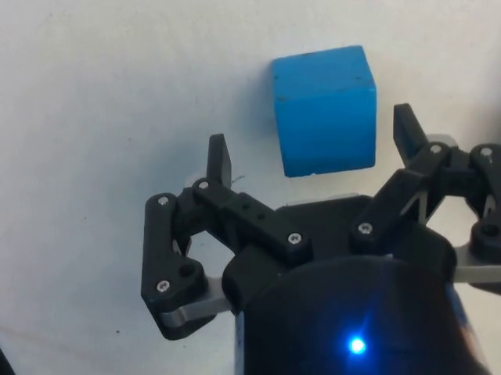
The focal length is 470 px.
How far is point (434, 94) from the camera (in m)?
0.285
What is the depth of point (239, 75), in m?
0.280
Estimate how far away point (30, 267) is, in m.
0.396
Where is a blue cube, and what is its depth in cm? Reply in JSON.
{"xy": [324, 109], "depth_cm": 23.7}
